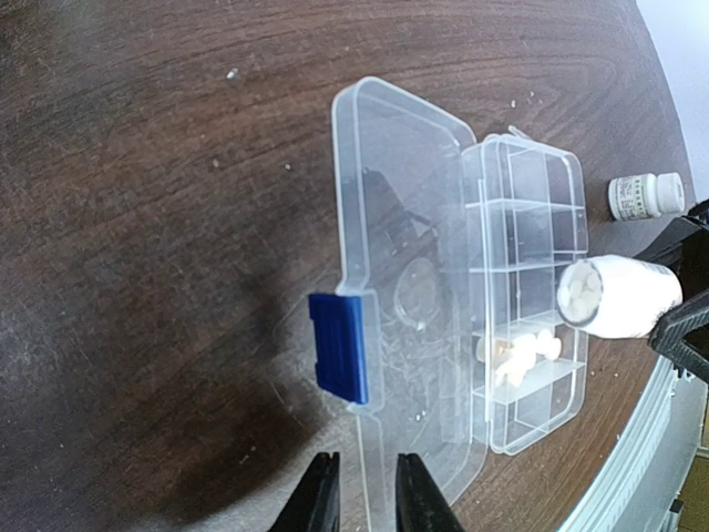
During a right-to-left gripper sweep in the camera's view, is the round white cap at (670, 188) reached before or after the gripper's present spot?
Before.
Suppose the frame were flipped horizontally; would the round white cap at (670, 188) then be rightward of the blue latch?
No.
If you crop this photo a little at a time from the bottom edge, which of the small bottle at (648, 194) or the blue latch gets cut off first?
The blue latch.
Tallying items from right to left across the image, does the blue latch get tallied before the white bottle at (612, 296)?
No.
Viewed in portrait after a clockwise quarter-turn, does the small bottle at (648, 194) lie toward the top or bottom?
Bottom.
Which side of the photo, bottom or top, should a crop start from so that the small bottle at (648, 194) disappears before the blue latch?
Top.
